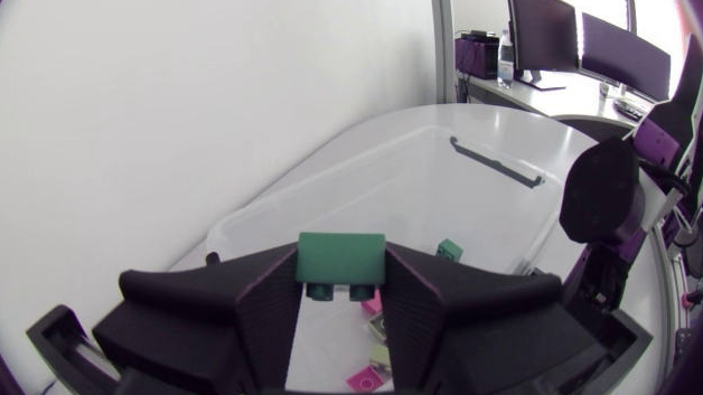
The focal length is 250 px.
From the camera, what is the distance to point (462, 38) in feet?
3.534

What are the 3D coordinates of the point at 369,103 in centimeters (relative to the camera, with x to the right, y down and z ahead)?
(6.7, -32.8, 84.4)

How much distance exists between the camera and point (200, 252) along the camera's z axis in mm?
408

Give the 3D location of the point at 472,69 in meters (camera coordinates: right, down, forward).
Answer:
(0.647, -0.653, 1.098)

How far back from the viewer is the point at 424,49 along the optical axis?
1.172 meters

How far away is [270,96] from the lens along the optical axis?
1.633ft

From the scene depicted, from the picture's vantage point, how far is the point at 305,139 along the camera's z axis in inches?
24.75

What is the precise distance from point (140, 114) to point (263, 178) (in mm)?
310

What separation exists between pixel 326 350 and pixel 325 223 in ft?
0.530

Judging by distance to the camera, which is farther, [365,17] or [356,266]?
[365,17]

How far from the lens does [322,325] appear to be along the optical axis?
0.958 ft

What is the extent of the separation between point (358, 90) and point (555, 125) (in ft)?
2.302

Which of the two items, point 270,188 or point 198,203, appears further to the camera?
point 270,188

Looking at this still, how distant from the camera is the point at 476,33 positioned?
3.284 ft

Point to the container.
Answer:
(250, 209)

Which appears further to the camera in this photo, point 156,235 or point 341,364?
point 156,235

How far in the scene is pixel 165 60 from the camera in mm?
283

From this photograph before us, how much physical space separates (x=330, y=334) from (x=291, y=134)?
45.7 cm

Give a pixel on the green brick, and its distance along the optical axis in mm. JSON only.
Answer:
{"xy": [341, 262], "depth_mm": 87}
